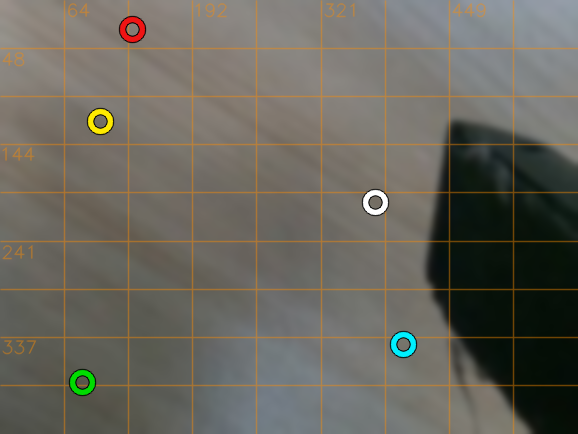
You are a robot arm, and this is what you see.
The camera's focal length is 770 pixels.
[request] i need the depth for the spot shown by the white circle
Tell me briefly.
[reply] Maybe 129 millimetres.
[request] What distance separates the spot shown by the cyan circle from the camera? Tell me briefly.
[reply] Roughly 137 millimetres.
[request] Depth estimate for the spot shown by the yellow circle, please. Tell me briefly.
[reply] Roughly 115 millimetres from the viewpoint.
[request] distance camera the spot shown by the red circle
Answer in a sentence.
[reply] Its depth is about 112 millimetres.
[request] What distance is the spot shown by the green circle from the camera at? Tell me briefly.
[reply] 125 millimetres or so.
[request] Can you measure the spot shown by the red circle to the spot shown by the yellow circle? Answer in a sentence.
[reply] The distance is about 15 millimetres.
